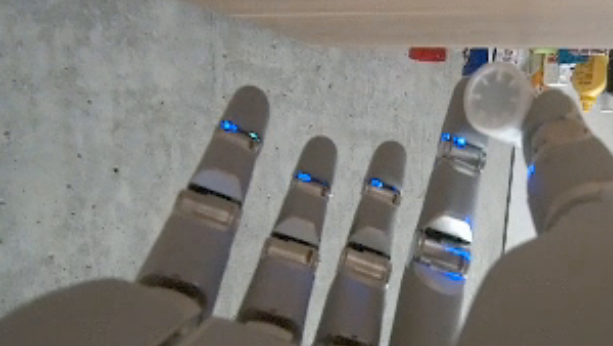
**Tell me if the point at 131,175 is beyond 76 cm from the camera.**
Nope

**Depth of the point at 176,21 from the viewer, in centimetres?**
52.9 cm

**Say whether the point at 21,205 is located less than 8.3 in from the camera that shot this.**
Nope

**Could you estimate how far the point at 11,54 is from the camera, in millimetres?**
416 mm

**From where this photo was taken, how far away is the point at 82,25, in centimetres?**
45.6 cm

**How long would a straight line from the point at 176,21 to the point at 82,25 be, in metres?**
0.095 m

